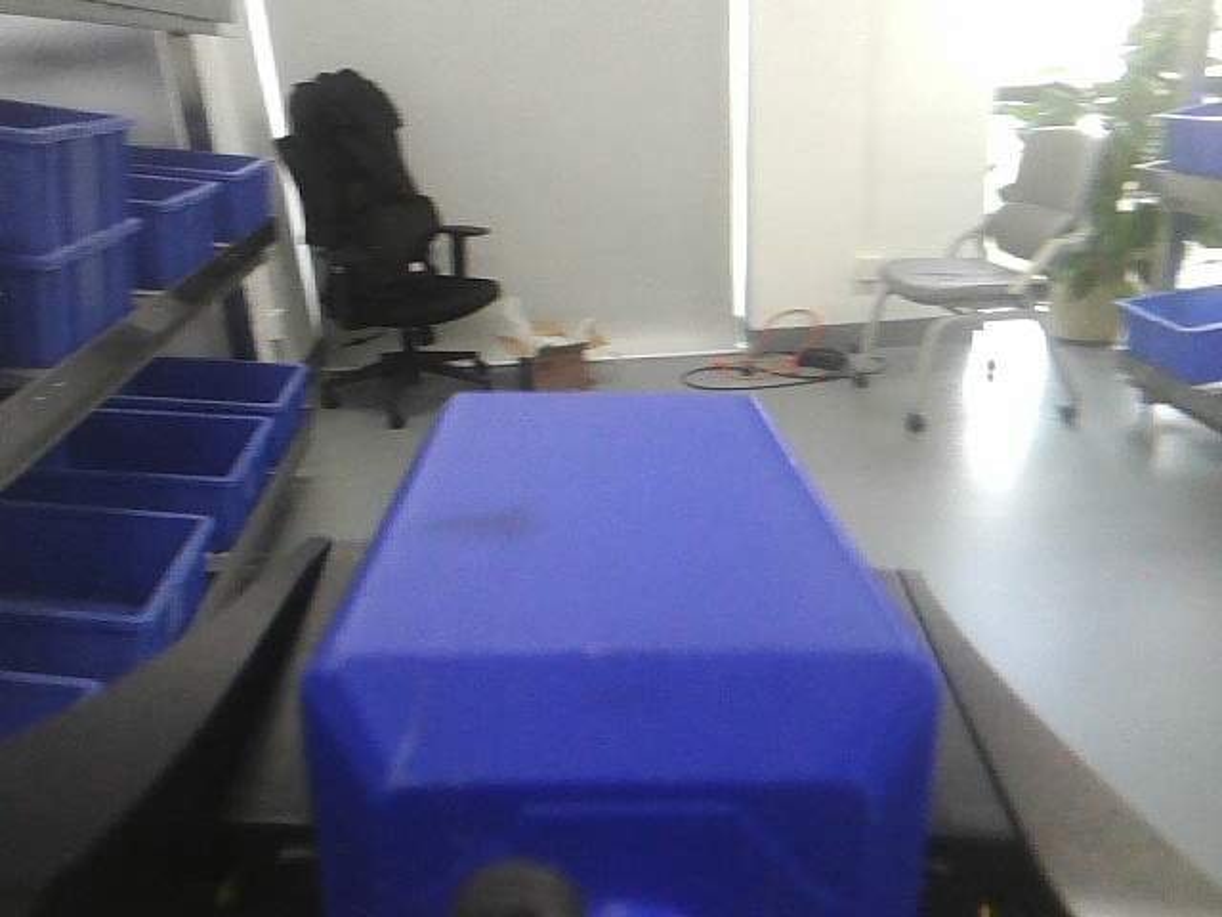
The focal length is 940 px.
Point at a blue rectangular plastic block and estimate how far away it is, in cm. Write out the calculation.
Position in the image: (613, 660)
Edges: (316, 654), (928, 654)
Span in pixels = 928 - 316 = 612 px
Real span ~ 4.5 cm
Depth = focal length * real span / span in pixels = 940 * 4.5 / 612 = 6.9 cm
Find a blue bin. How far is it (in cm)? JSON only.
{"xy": [62, 153], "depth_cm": 122.5}
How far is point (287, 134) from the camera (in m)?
3.009
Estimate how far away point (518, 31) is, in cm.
319.8
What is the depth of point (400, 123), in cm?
316.0
